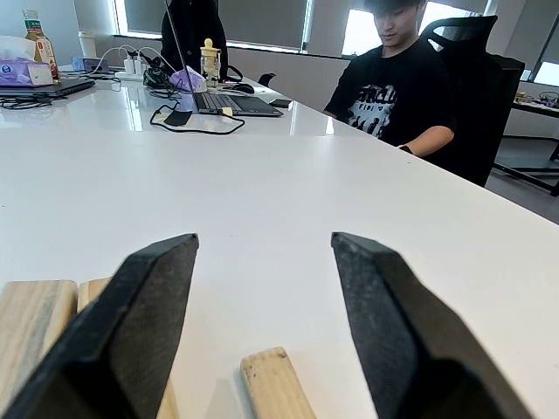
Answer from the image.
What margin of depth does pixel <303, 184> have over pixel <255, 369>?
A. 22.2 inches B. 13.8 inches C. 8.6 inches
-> C.
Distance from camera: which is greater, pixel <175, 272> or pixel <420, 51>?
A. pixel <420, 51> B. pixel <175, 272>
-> A.
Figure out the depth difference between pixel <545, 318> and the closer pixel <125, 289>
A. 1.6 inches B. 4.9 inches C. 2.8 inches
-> B.
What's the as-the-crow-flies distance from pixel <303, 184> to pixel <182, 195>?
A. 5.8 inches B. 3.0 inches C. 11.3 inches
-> A.
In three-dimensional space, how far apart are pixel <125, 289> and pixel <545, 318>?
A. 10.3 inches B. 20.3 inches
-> A.
